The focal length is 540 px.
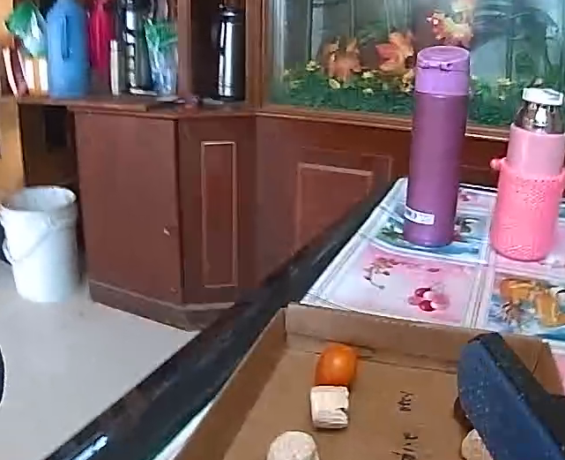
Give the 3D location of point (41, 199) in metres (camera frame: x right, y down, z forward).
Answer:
(-0.922, -0.103, 1.938)

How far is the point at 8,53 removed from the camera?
1.783m

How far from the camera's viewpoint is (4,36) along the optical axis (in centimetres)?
179.9

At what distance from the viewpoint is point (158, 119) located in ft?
5.100

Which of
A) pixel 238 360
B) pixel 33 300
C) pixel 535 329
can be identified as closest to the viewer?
pixel 238 360

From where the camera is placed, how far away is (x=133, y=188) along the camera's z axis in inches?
66.36

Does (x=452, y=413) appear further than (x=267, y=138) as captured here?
No

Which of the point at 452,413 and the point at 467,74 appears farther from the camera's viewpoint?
the point at 467,74

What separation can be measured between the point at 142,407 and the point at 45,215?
161.9 cm

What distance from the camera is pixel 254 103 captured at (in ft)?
5.322

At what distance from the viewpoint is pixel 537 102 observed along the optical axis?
0.527m

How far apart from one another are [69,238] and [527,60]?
1633 mm

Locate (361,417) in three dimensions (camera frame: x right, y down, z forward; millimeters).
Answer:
(54, 124, 342)

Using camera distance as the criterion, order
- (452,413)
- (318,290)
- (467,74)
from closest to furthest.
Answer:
(452,413) → (318,290) → (467,74)

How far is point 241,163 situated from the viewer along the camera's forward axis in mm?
1658

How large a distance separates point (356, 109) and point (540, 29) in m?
0.590

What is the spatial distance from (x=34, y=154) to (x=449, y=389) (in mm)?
2035

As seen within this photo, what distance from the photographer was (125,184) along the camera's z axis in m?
1.693

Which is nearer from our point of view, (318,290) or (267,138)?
(318,290)

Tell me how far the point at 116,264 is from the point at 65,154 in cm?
62.2

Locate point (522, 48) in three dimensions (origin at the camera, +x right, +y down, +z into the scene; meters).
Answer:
(0.679, -0.485, 1.345)

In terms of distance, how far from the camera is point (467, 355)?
111 millimetres

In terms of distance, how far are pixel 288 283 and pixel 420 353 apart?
16.5cm
